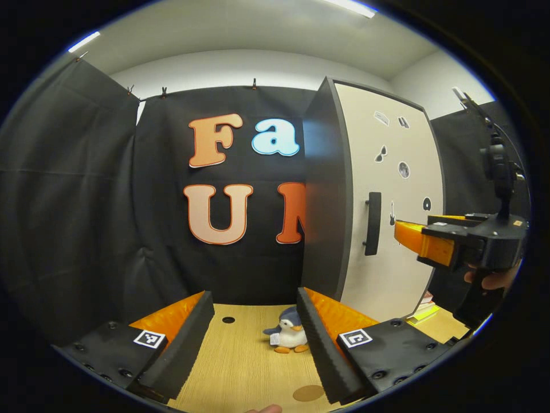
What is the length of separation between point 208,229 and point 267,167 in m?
0.440

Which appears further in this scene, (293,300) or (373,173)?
(293,300)

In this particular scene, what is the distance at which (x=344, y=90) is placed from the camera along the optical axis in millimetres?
372

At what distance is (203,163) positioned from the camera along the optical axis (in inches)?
32.40

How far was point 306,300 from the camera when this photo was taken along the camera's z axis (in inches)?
4.90

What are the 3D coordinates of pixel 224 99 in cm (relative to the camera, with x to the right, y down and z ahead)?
(-26.9, -70.0, 85.5)

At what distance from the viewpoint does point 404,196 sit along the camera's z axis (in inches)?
15.02

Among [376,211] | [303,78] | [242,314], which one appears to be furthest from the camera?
[303,78]

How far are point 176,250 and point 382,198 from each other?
3.005ft

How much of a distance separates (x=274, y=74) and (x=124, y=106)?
38.63 inches

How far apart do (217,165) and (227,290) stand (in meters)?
0.726

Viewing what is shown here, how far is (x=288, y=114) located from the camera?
2.953ft

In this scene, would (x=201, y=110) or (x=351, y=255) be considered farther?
(x=201, y=110)

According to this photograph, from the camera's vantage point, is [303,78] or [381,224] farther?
[303,78]

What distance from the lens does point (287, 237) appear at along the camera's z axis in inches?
33.13

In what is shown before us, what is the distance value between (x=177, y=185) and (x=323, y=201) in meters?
0.695

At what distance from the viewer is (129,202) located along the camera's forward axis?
68.1 centimetres

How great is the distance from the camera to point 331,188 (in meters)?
0.460

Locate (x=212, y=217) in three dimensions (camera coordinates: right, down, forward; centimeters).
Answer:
(-29.3, 5.7, 83.0)

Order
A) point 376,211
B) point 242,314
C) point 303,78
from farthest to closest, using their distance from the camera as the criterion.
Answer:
point 303,78 > point 242,314 > point 376,211

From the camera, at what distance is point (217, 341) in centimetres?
50.0

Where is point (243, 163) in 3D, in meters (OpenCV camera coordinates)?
(-0.150, -0.234, 0.849)

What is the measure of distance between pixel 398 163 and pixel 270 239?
0.648m
